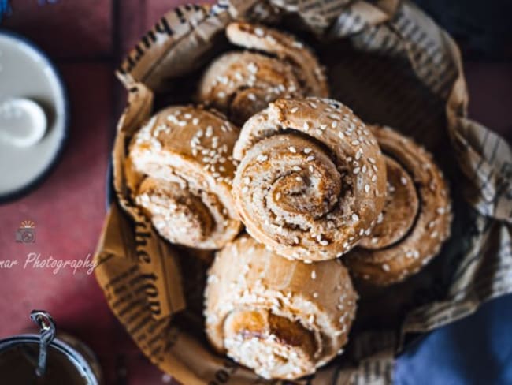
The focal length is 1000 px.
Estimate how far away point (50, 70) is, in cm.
59.3
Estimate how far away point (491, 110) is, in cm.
62.8
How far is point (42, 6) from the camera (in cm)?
60.9
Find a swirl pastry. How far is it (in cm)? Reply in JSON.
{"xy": [308, 178], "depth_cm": 47.6}
